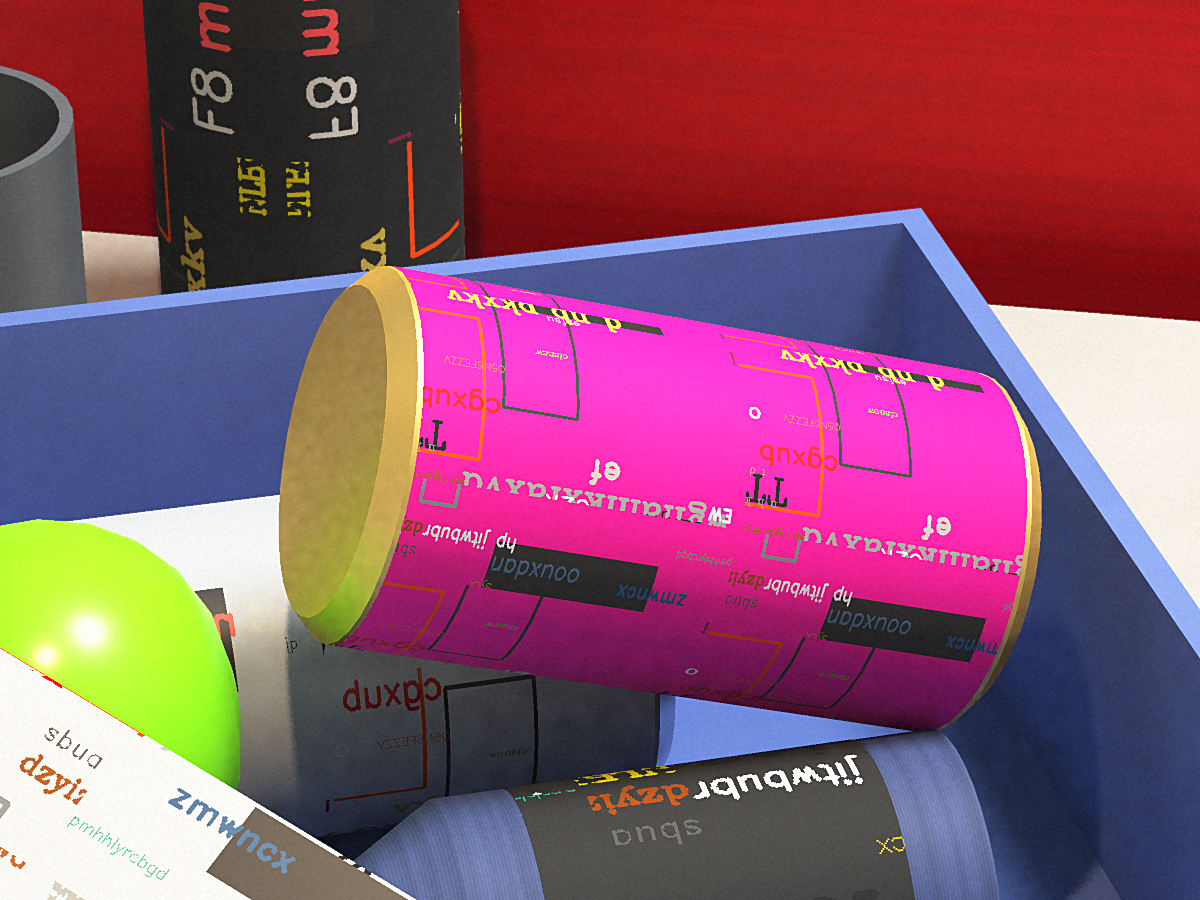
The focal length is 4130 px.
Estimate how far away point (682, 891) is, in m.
0.700
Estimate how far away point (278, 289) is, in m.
0.847
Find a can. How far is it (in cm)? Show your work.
Pixel: (655, 504)
Edge pixels: (286, 442), (1034, 577)
Size in the image = √((1034 - 286)² + (577 - 442)²) = 760 px
Actual size ≈ 13.4 cm
Depth = focal length × actual size / size in the image = 4130 × 13.4 / 760 = 72.8 cm
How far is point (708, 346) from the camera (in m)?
0.714
